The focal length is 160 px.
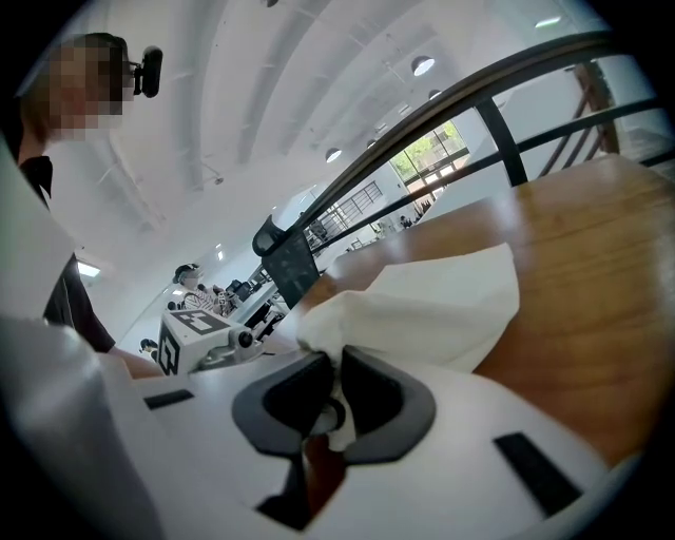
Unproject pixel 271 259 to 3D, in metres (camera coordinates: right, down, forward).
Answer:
(-0.452, -0.043, 1.049)

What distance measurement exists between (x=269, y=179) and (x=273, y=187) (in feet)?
0.933

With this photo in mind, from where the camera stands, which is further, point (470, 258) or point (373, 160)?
point (373, 160)

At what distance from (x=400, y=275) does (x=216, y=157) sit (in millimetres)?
4245

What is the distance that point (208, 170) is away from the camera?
2.621 metres

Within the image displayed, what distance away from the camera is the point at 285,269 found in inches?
39.45

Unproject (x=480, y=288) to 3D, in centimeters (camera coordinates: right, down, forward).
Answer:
(16.6, 2.6, 14.7)

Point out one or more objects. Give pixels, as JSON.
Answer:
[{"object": "bag", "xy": [422, 307]}]

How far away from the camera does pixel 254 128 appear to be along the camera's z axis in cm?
263.7

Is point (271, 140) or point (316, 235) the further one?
point (316, 235)

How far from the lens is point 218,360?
0.115 meters

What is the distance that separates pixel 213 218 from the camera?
3.700 metres

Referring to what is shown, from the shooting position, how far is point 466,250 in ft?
0.716

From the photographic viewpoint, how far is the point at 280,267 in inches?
40.33

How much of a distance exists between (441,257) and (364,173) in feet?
1.518

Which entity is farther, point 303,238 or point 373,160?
point 303,238

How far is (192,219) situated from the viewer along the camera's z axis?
3236 millimetres

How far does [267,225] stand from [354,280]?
0.750m
